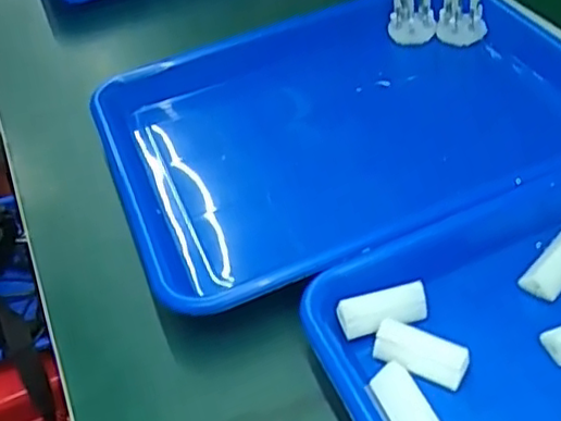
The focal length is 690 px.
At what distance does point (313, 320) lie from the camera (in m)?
0.35

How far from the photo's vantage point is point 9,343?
0.70m

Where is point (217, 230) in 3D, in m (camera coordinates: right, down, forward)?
(-0.039, 0.012, 0.429)

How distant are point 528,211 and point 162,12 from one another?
17.94 inches

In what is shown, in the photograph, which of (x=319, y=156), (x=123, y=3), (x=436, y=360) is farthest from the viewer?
(x=123, y=3)

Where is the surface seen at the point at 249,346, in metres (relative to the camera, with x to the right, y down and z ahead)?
(-0.017, 0.074, 0.377)

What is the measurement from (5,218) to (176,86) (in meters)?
0.38

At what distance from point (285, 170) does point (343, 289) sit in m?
0.13

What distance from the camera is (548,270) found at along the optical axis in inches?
14.52

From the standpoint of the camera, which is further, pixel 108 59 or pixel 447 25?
pixel 108 59

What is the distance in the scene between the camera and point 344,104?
1.667 feet

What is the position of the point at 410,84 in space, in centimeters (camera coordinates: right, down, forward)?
(9.9, -9.6, 52.2)

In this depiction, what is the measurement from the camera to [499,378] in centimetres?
34.0

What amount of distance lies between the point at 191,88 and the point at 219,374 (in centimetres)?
25.5

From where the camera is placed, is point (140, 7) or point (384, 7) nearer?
point (384, 7)

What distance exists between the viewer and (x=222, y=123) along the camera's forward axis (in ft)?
1.70

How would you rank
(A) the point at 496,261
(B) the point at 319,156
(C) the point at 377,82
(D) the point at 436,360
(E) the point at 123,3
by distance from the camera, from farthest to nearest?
(E) the point at 123,3, (C) the point at 377,82, (B) the point at 319,156, (A) the point at 496,261, (D) the point at 436,360

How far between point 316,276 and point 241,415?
0.08 meters

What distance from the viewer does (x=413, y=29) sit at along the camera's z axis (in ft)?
1.82

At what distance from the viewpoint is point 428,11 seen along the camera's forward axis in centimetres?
55.1

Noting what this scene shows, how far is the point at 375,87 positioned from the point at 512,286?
206 millimetres

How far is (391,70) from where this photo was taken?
53.5cm
